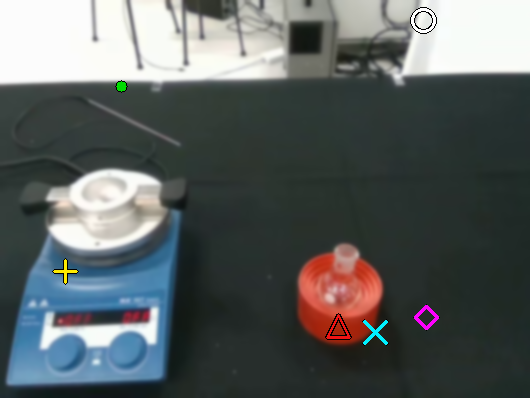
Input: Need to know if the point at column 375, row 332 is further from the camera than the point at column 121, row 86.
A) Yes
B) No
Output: B) No
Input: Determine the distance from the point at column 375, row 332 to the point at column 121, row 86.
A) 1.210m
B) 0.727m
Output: B) 0.727m
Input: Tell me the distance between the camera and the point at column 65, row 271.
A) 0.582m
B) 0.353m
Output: A) 0.582m
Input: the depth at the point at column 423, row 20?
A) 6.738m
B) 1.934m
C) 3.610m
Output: B) 1.934m
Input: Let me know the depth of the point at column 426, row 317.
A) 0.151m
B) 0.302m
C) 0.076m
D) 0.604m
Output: D) 0.604m
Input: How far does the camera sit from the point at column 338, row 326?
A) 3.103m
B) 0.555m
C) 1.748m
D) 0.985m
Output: B) 0.555m
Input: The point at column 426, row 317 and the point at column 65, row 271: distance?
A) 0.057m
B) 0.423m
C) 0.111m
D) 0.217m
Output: B) 0.423m
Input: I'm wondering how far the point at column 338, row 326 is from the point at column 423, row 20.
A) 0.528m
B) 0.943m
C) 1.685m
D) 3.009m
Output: C) 1.685m
